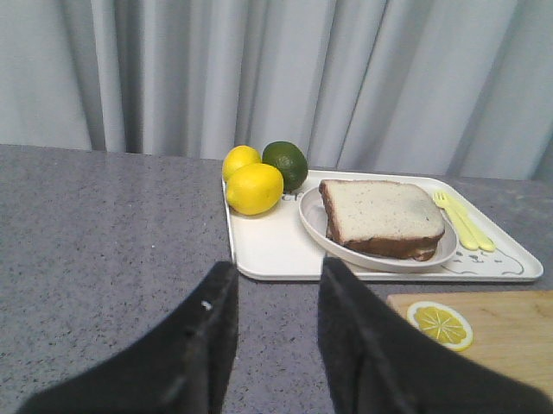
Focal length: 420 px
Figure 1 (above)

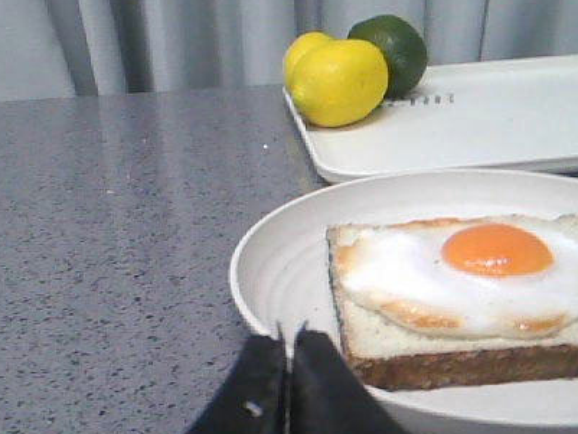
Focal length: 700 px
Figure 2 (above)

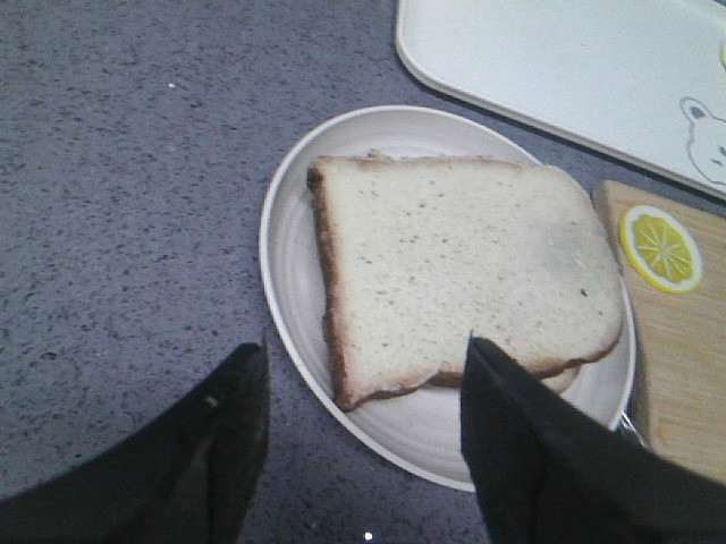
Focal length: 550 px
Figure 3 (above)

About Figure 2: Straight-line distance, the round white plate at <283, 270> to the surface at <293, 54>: 32 centimetres.
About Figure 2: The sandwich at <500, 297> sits 26 centimetres from the camera.
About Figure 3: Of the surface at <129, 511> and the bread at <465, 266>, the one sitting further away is the bread at <465, 266>.
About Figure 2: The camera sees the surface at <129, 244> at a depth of 37 centimetres.
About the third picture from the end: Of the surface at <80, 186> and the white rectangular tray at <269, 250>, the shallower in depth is the white rectangular tray at <269, 250>.
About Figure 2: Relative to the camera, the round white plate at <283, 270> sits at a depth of 31 centimetres.
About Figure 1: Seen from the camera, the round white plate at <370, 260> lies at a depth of 45 centimetres.
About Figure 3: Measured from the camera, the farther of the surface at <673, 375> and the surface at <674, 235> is the surface at <674, 235>.
